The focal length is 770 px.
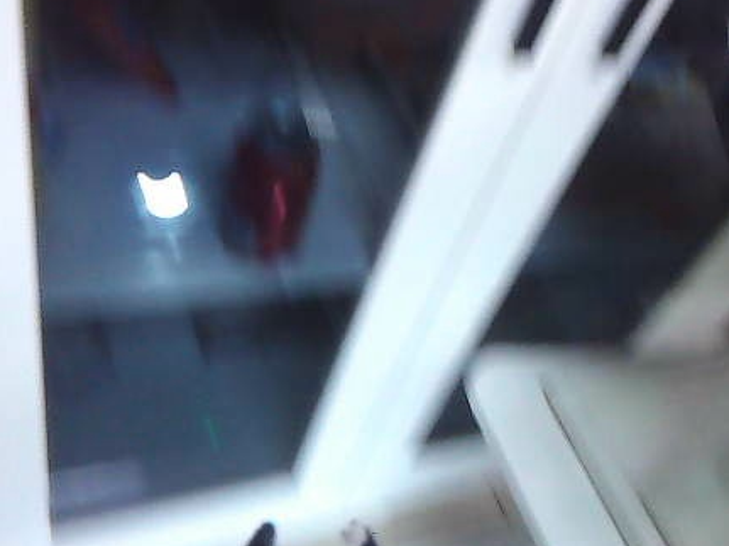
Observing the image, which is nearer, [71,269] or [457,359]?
[71,269]

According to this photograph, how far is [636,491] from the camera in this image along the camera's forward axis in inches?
26.69

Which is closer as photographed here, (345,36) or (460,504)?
(345,36)

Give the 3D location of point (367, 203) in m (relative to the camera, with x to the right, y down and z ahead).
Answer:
(0.003, -0.052, 0.576)

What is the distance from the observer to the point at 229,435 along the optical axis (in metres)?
0.97

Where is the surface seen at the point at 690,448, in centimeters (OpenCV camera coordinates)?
(31.0, 16.7, 73.0)

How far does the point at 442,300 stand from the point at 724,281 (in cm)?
39.8

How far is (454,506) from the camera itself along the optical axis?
3.555 ft

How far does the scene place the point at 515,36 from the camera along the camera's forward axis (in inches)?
19.03

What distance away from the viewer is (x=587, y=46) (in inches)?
20.13

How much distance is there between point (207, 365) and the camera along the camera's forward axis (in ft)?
3.37

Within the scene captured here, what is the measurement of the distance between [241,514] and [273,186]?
20.78 inches

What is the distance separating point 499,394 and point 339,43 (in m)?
0.40

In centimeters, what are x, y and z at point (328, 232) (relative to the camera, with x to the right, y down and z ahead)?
(-2.7, -3.2, 59.4)

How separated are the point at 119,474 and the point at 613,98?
68.5 cm

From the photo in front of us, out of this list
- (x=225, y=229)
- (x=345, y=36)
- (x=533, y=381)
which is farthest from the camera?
(x=533, y=381)

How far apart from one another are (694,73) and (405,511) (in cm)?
70.7

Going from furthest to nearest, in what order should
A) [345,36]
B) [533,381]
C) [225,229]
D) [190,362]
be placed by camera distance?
[190,362], [533,381], [225,229], [345,36]

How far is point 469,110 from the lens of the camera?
524 millimetres

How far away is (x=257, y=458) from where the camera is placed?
0.96 m

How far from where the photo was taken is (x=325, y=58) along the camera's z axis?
1.511 ft

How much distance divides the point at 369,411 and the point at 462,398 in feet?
0.37

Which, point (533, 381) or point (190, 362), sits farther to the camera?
point (190, 362)
